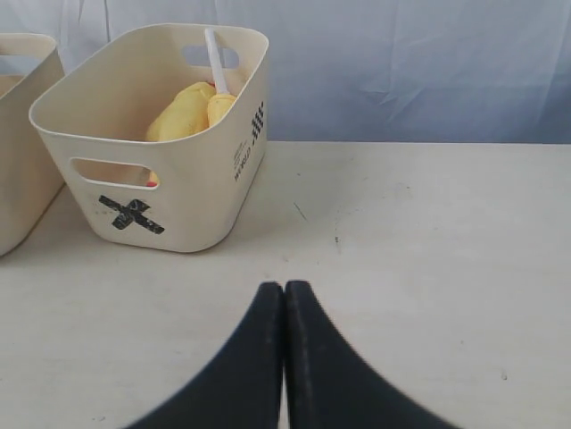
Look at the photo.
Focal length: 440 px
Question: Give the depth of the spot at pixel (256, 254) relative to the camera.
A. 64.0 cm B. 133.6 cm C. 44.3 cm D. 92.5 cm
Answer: C.

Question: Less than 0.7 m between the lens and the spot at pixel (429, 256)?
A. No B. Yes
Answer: B.

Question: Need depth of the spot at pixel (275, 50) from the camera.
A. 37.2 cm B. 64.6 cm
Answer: B.

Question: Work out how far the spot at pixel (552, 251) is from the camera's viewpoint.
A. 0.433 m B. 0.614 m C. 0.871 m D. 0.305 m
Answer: A.

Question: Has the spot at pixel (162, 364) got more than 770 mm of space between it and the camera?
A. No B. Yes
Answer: A.

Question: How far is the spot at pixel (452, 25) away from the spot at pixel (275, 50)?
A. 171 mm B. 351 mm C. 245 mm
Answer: C.

